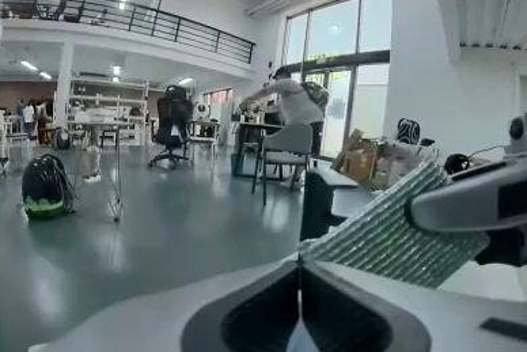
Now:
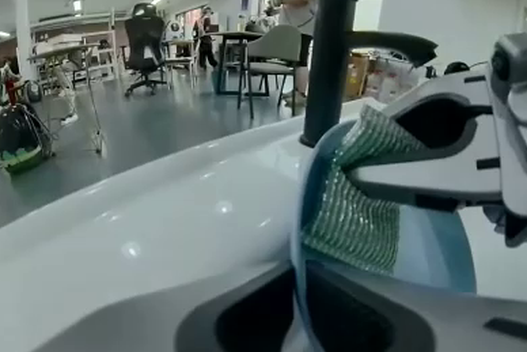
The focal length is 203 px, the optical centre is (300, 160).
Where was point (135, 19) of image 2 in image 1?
[166, 97]
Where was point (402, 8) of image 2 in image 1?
[407, 95]
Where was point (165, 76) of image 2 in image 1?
[187, 153]
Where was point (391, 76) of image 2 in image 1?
[399, 159]
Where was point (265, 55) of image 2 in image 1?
[280, 148]
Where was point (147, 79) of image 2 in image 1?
[171, 153]
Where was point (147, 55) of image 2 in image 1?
[174, 132]
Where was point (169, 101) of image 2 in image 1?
[188, 177]
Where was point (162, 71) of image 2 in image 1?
[185, 148]
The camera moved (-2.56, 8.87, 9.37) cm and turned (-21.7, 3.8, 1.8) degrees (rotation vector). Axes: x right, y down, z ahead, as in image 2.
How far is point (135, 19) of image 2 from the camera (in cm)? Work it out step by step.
In image 1: (166, 97)
Lens distortion: too large to triangulate
Depth ≈ 175.3 cm
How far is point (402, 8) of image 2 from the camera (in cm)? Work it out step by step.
In image 1: (407, 95)
Lens distortion: too large to triangulate
Depth ≈ 282.2 cm
